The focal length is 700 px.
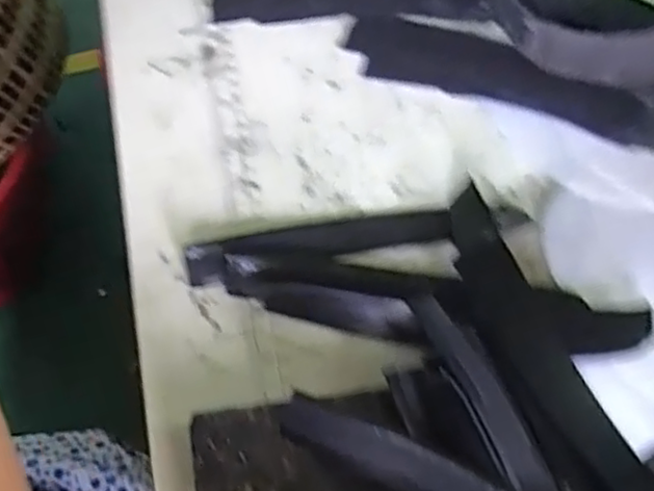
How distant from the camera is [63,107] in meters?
1.305

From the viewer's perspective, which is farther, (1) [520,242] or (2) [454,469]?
(1) [520,242]

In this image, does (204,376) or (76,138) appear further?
(76,138)

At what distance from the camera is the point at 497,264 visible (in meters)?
0.339

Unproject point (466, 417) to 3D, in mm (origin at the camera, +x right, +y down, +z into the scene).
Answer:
(54, 70, 287)

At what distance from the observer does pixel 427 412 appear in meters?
0.291

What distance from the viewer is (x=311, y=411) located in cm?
29.0

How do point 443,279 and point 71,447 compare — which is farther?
point 71,447

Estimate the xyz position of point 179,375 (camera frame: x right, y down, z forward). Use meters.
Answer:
(-0.073, 0.064, 0.331)

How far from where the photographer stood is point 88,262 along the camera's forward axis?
1105 millimetres

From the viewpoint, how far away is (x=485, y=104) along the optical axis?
0.404 m

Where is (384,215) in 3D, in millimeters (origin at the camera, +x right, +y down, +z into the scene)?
(26, -13, 374)

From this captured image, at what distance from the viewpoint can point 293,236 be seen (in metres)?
0.363

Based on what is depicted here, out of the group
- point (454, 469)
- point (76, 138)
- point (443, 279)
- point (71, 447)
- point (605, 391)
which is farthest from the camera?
point (76, 138)

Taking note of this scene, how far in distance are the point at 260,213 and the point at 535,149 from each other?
0.144m

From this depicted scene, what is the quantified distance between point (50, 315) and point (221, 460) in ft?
3.018

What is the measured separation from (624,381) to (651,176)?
4.59 inches

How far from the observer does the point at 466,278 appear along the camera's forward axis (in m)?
0.343

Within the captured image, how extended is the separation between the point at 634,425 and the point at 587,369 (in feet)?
0.092

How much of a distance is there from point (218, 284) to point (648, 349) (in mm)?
190

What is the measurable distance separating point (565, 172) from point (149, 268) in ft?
0.707

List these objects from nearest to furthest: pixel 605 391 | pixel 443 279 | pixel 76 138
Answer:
1. pixel 605 391
2. pixel 443 279
3. pixel 76 138

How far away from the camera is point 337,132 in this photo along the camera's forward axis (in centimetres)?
39.9
